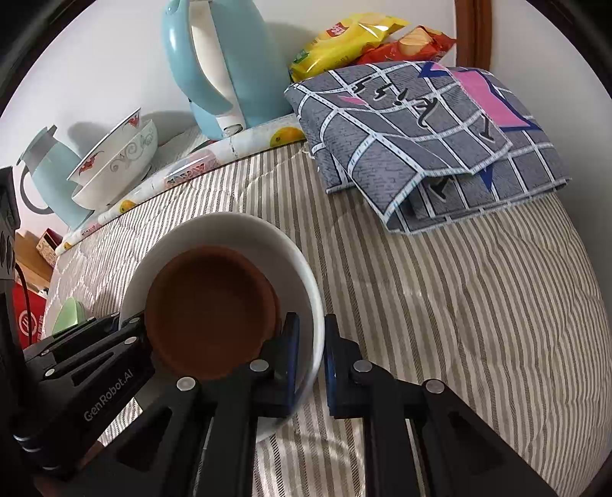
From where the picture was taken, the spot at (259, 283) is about 0.116m away.
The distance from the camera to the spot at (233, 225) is 0.124m.
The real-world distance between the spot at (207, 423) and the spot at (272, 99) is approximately 0.307m.
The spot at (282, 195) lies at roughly 0.209m from the camera.
